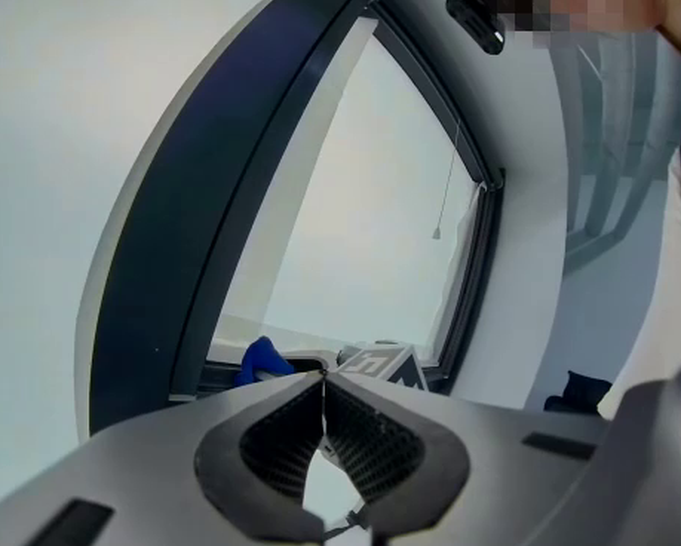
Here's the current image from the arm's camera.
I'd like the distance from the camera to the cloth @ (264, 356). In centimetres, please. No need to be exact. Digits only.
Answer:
27
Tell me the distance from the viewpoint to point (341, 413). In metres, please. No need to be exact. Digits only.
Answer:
0.09
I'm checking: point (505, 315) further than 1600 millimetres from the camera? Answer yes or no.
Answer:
no
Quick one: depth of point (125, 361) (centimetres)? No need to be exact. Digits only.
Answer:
15
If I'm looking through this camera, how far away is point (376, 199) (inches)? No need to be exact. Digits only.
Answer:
18
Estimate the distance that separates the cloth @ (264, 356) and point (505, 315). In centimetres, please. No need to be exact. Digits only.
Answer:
80
